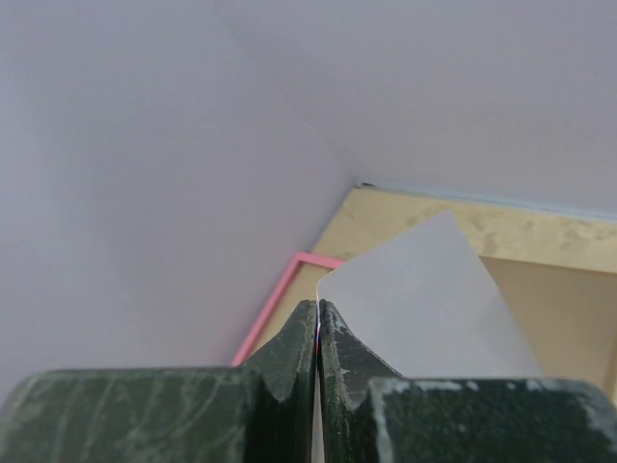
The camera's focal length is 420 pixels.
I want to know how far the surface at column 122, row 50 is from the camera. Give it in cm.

69.4 cm or so.

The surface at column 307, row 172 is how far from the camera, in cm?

I'd say 96.2 cm.

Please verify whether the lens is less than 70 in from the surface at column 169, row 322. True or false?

True

